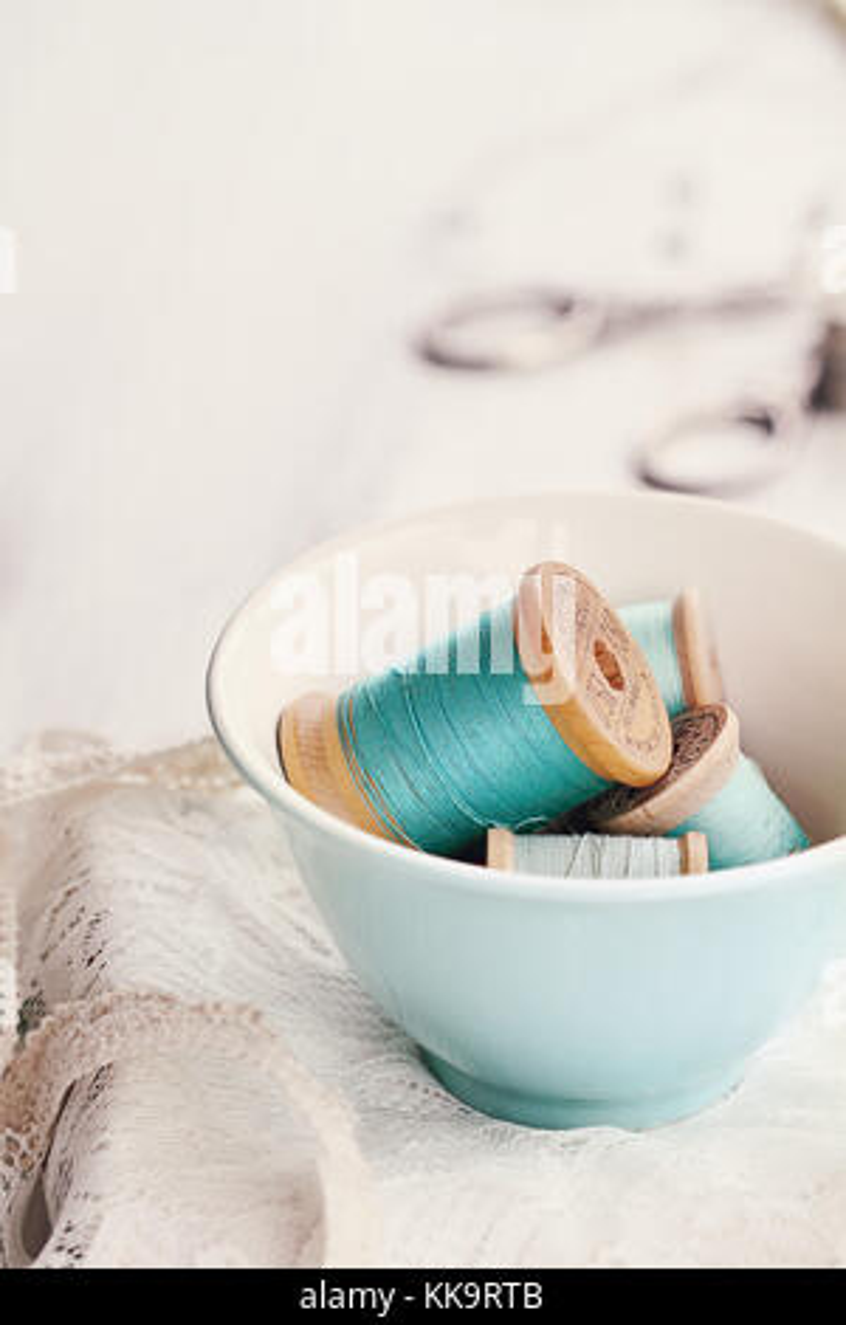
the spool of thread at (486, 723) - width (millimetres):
25
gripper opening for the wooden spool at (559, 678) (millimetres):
26
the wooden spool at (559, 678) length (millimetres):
46
